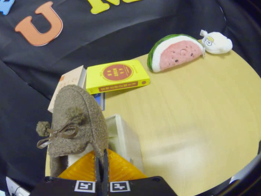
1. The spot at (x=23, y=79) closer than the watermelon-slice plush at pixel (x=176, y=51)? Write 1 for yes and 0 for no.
0
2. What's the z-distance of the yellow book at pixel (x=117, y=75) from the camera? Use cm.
48.3 centimeters
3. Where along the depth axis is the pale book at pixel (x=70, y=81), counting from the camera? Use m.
0.508 meters
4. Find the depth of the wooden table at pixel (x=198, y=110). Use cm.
35.8 centimeters
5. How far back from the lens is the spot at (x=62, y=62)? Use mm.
673 millimeters
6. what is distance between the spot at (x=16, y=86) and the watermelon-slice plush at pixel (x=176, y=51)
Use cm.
106.8 centimeters
